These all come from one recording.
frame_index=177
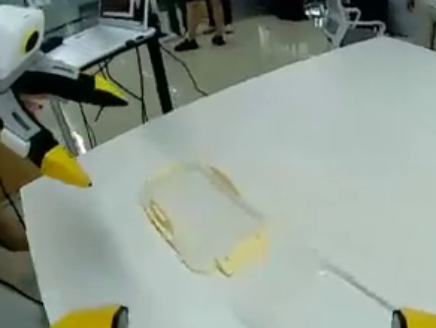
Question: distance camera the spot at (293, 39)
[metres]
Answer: 3.475 m

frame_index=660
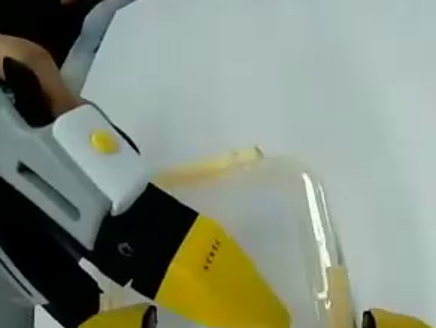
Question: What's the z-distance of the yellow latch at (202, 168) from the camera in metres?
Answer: 0.249 m

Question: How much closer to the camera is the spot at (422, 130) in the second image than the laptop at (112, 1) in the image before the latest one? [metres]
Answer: 0.527 m

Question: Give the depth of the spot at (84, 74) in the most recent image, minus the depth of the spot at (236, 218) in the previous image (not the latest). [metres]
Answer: 0.433 m

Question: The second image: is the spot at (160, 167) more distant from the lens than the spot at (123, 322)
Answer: Yes

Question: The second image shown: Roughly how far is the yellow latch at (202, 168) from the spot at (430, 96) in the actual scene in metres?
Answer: 0.189 m

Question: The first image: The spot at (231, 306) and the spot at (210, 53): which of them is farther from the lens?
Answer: The spot at (210, 53)

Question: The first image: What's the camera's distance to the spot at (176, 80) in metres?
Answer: 2.833 m

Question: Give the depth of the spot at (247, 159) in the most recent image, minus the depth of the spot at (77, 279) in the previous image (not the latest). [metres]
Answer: -0.096 m

